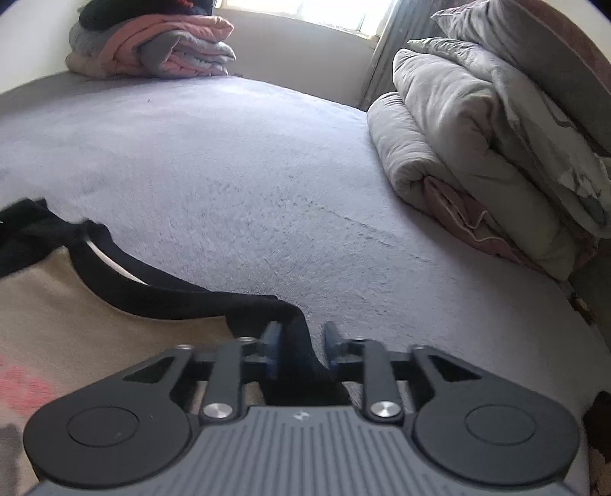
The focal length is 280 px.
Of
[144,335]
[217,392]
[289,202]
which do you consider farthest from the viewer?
[289,202]

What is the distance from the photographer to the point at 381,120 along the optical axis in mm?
559

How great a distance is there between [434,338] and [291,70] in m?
2.130

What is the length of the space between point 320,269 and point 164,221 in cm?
14.5

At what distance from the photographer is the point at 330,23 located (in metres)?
1.620

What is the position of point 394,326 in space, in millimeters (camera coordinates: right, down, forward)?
(73, 54, 212)

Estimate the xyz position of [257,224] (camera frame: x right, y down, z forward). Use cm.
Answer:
(-4.2, -3.1, 26.6)

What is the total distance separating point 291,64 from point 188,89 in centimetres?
143.7

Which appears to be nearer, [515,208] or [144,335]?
[144,335]

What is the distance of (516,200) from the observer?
0.339 meters

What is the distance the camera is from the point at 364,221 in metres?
0.328

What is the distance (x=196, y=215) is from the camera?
0.825 feet

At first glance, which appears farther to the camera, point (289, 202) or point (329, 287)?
point (289, 202)

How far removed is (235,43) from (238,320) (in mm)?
2325

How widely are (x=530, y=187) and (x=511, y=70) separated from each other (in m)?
0.185

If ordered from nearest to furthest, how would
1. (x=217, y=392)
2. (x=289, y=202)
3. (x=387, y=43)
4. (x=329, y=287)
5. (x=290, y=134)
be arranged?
(x=217, y=392) → (x=329, y=287) → (x=289, y=202) → (x=290, y=134) → (x=387, y=43)

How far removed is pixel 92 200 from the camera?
0.224m

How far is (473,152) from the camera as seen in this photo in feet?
1.032

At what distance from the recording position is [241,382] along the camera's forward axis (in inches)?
2.68

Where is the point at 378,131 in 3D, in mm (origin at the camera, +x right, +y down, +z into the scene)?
(164, -270, 555)

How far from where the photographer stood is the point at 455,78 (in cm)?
34.2

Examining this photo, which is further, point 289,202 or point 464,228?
point 464,228

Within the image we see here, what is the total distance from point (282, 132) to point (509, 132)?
409mm
